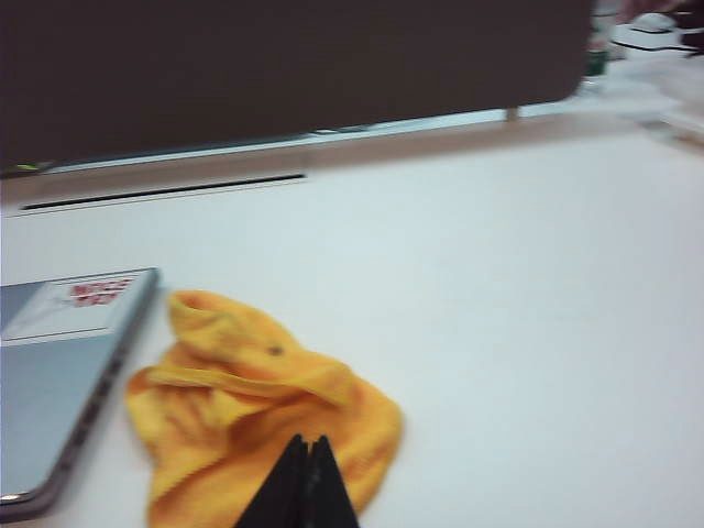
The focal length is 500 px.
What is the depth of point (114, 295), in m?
0.413
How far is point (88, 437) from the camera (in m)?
0.309
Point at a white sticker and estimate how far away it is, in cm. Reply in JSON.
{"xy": [86, 295], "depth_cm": 41.7}
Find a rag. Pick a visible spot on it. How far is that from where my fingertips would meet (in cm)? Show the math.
Where the fingertips would meet: at (311, 457), depth ~ 9.6 cm
Rag: at (253, 425), depth ~ 27.7 cm
Ahead = object depth - fingertip depth = 27.7 - 9.6 = 18.1 cm
Right of the fingertips ~ -4.9 cm
Down from the fingertips ~ 5.3 cm
Straight-line distance = sqrt(ahead**2 + right**2 + down**2) = sqrt(18.1**2 + (-4.9)**2 + 5.3**2) = 19.5 cm
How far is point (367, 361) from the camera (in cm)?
34.4
